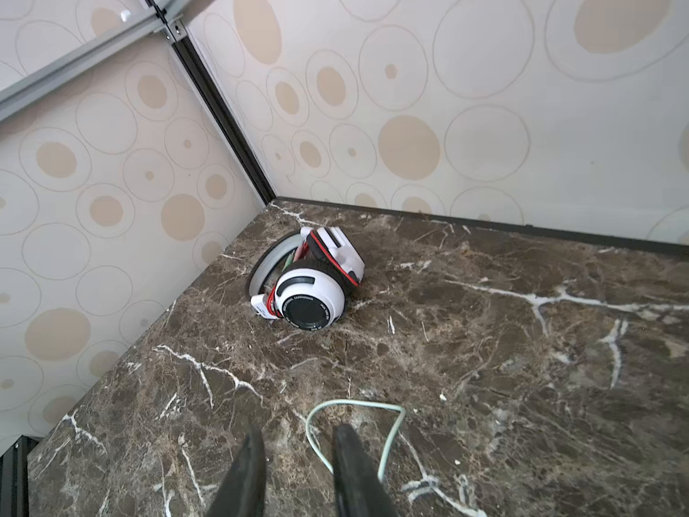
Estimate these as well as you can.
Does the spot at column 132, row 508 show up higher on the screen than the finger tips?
no

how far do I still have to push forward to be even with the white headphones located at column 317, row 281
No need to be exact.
11 in

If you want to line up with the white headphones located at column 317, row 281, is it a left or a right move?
right

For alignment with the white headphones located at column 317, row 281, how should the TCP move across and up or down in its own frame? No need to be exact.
right by 1 in and down by 4 in

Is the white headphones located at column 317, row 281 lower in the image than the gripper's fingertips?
no

